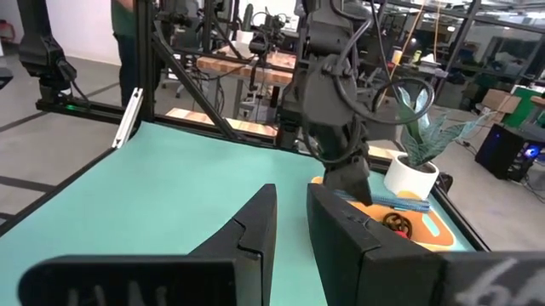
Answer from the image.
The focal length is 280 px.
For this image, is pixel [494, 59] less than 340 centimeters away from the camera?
No.
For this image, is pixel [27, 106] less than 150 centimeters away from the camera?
No.
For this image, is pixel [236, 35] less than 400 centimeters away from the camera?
Yes.
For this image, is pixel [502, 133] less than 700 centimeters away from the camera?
Yes.
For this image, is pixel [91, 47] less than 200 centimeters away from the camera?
No.
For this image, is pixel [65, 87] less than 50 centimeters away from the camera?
No.
